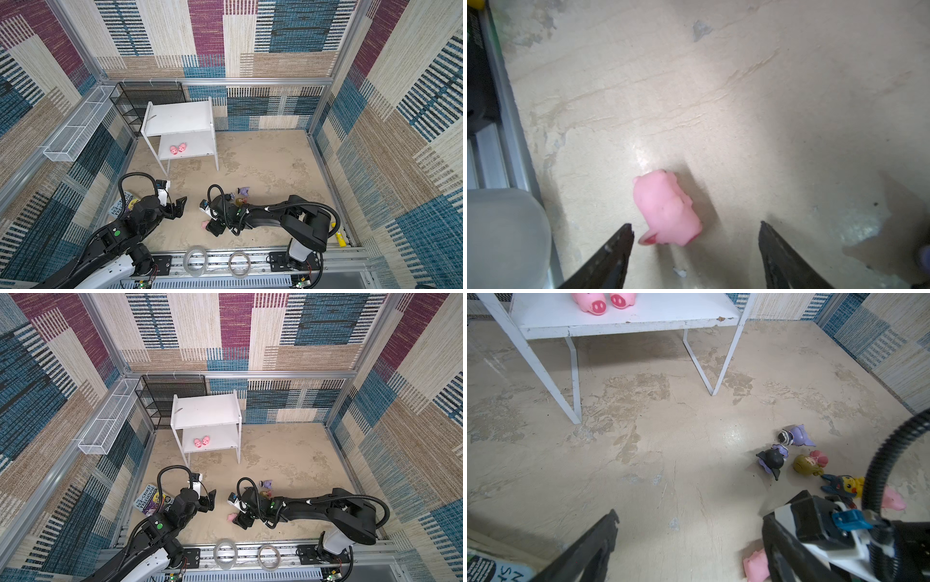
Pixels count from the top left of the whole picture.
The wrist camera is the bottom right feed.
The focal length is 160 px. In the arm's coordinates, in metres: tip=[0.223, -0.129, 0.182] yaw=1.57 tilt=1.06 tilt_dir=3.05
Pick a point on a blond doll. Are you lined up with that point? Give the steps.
Blond doll: at (809, 462)
Where the gripper would land if lowered straight down: (670, 539)
Error right in the picture ~ 0.243 m
Error up in the picture ~ 0.107 m
Picture right, in the arm's axes = (cos(yaw), sin(yaw)) = (cos(1.57), sin(1.57)) = (0.001, 1.000)
Picture up, in the arm's axes = (-sin(yaw), cos(yaw)) = (-1.000, 0.001)
Move = error right * picture right + error up * picture up = 0.243 * (0.001, 1.000) + 0.107 * (-1.000, 0.001) = (-0.107, 0.243) m
Goal = tip + move = (0.223, -0.129) + (-0.107, 0.243) = (0.116, 0.114) m
Distance to move = sqrt((-0.107)**2 + 0.243**2) = 0.266 m
Lined up (within 0.02 m)? 0.266 >= 0.02, so no
